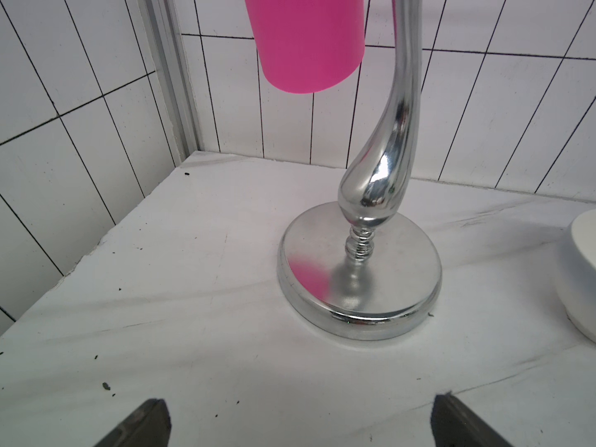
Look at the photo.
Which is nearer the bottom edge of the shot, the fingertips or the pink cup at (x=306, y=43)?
the fingertips

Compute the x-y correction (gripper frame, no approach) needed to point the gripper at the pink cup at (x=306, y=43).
right: 0.9 cm; up: 11.8 cm

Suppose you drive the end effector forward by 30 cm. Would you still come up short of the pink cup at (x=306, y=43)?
no

